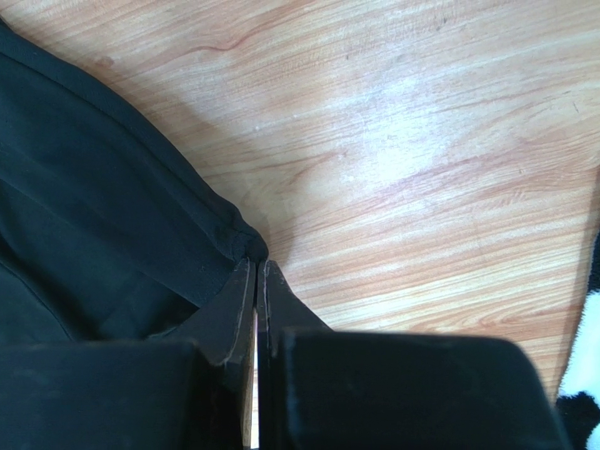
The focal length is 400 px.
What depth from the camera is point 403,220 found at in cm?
20.9

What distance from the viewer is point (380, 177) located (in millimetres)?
200

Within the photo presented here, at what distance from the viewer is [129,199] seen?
0.201m

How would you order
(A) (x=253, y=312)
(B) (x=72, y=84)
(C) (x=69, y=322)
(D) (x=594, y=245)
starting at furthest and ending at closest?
(C) (x=69, y=322) → (D) (x=594, y=245) → (B) (x=72, y=84) → (A) (x=253, y=312)

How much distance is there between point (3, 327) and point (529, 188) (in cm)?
31.6

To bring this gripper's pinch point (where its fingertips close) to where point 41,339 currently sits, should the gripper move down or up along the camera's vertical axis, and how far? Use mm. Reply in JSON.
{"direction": "down", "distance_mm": 58}

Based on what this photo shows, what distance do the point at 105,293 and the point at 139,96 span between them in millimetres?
119

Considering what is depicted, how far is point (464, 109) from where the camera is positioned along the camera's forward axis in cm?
18.7

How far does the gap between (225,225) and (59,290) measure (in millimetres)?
119

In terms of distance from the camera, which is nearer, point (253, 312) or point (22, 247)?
point (253, 312)

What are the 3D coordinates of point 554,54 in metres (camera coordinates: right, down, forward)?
(0.105, -0.071, 0.178)

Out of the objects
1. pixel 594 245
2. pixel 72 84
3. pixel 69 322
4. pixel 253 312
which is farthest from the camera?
pixel 69 322

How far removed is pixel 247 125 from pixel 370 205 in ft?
0.238

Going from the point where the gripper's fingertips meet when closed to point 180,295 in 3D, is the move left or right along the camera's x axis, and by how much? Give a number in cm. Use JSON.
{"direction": "left", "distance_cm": 5.2}

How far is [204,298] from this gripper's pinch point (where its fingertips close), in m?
0.084

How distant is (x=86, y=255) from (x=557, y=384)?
0.919 ft

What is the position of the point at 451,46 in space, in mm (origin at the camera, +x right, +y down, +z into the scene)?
(63, -76, 177)

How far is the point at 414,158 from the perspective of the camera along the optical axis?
19.7 cm

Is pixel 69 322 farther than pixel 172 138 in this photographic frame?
Yes

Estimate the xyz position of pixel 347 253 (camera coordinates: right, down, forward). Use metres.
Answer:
(0.024, 0.015, 0.217)

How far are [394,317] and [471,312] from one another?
41 millimetres

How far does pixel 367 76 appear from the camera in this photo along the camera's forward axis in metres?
0.182

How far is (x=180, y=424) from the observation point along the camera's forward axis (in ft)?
0.106

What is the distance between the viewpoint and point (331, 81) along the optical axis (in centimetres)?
18.3

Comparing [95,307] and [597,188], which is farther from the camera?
[95,307]

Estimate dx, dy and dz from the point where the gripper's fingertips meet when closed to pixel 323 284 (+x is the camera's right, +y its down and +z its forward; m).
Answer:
(0.030, 0.016, 0.077)

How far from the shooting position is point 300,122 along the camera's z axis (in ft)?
0.626
